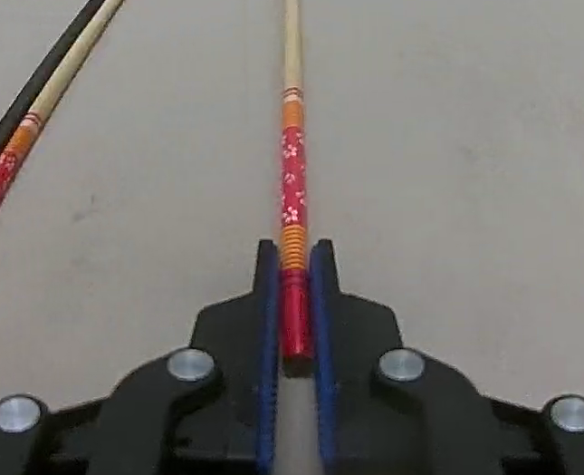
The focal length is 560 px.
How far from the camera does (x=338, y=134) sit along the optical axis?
0.550ft

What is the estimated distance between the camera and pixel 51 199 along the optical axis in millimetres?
151

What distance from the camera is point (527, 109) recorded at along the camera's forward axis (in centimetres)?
17.5

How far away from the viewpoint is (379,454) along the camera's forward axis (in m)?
0.074

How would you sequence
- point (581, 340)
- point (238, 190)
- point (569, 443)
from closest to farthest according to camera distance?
point (569, 443), point (581, 340), point (238, 190)

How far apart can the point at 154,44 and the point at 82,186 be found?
74 mm

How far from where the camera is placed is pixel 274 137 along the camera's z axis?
0.167 metres

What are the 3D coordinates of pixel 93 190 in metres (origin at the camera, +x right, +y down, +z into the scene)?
(-0.057, -0.012, 0.154)

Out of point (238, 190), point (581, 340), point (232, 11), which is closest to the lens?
point (581, 340)

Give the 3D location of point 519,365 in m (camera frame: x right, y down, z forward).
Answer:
(0.052, 0.032, 0.121)

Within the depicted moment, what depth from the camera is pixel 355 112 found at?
17.4 cm

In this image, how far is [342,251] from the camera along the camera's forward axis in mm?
142

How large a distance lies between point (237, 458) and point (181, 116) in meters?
0.126

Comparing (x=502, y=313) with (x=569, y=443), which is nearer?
(x=569, y=443)

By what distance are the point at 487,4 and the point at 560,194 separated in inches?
4.39

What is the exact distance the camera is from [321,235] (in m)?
0.145

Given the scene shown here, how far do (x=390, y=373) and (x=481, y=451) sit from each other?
0.065ft

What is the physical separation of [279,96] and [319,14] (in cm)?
5.5

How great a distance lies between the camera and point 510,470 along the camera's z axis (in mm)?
72

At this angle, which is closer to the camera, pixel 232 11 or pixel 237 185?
pixel 237 185

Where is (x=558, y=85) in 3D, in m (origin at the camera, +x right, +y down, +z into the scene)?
(0.099, -0.052, 0.183)

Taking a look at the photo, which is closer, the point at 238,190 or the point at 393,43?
the point at 238,190

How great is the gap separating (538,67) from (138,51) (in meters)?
0.153
